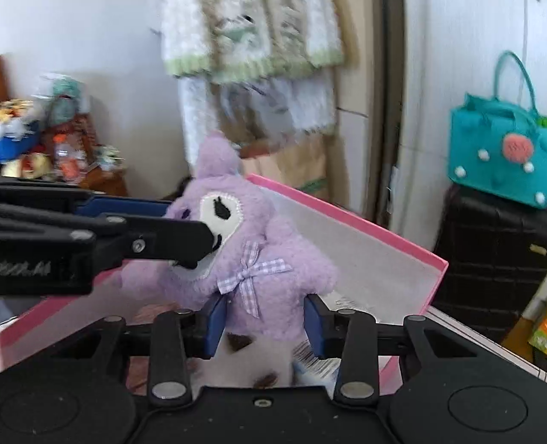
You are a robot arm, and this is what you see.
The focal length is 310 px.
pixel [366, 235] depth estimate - 246 mm
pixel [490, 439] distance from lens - 33 mm
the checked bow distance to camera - 142 mm
